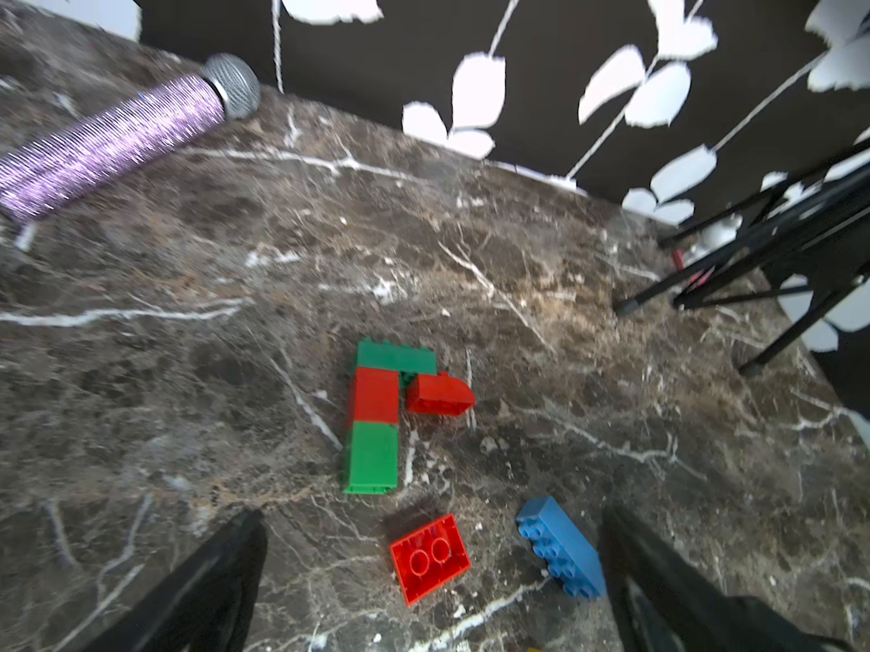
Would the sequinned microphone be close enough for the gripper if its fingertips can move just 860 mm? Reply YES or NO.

YES

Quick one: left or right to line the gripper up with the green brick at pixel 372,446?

Left

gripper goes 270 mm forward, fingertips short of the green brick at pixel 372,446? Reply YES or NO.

NO

